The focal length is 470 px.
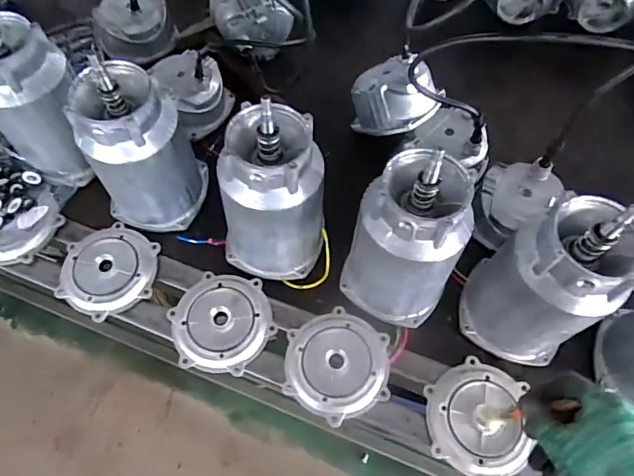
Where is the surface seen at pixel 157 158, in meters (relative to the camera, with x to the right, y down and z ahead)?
(-0.187, -0.093, 0.551)

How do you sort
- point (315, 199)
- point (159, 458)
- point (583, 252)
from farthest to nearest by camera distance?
point (159, 458) > point (315, 199) > point (583, 252)

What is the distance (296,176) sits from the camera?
0.489m

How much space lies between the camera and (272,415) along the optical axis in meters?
1.315

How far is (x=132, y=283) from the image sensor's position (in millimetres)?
626

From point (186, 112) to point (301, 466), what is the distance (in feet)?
3.263

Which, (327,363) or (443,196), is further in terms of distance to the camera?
(327,363)

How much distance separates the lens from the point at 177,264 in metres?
0.652

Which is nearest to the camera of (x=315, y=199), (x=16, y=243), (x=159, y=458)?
(x=315, y=199)

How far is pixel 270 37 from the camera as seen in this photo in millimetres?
807

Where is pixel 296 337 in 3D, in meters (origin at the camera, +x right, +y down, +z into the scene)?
(-0.026, 0.127, 0.601)

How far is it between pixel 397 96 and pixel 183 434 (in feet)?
3.540

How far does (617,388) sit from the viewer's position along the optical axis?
0.561 m

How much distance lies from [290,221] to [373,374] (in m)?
0.210

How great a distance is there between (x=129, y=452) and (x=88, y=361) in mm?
301

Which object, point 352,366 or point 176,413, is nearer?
point 352,366

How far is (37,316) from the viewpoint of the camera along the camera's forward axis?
56.15 inches

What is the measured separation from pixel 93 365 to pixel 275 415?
567 millimetres

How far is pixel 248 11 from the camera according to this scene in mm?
744

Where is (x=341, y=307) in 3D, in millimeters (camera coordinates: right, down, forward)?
(32, 91, 617)

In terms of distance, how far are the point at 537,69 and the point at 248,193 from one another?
0.584 metres

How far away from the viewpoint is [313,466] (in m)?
1.275

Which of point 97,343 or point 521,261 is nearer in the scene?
point 521,261
